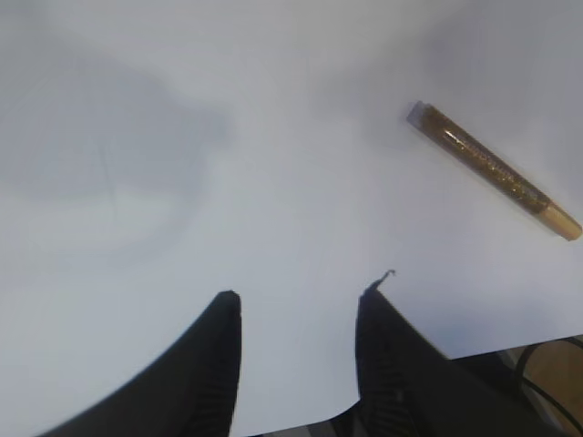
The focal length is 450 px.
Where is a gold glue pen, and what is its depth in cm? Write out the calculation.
Position in the image: (424, 117)
Edges: (489, 181), (504, 162)
Size in the image = sqrt((504 - 489)^2 + (181 - 162)^2) = 24 px
True size ≈ 1.4 cm
Depth = focal length * true size / size in the image = 450 * 1.4 / 24 = 26.2 cm
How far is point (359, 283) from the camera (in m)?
0.278
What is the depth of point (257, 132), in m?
0.255
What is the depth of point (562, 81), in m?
0.279
